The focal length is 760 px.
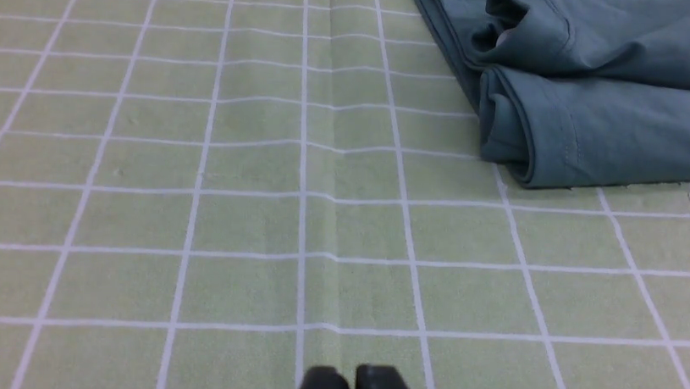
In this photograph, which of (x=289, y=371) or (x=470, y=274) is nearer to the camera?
(x=289, y=371)

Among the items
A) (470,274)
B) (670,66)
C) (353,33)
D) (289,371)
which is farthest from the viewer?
(353,33)

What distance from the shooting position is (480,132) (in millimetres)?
394

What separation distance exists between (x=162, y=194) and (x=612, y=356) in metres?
0.204

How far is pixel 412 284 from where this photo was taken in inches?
12.47

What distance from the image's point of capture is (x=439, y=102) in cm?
43.4

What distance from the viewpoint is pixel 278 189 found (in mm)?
358

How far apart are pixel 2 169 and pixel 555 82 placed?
0.911ft

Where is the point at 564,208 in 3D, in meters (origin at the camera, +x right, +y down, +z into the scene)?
(0.105, 0.007, 0.367)

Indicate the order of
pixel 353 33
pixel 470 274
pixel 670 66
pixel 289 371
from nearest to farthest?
pixel 289 371, pixel 470 274, pixel 670 66, pixel 353 33

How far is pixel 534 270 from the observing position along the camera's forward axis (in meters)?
0.330

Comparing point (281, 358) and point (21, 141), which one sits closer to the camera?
point (281, 358)

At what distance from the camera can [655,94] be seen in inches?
15.82

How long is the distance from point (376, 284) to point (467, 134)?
12.9cm

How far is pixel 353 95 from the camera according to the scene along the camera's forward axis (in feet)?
1.413

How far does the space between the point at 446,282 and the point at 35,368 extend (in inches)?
6.38

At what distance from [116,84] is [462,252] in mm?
212

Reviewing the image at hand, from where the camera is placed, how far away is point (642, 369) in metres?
0.292

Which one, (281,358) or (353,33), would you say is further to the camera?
(353,33)

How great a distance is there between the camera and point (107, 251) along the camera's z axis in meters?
0.316

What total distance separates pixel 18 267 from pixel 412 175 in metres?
0.183

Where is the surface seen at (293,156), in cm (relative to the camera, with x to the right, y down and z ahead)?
(-2.6, -1.9, 37.9)

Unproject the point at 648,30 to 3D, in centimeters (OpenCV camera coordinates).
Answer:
(17.7, -9.5, 45.4)
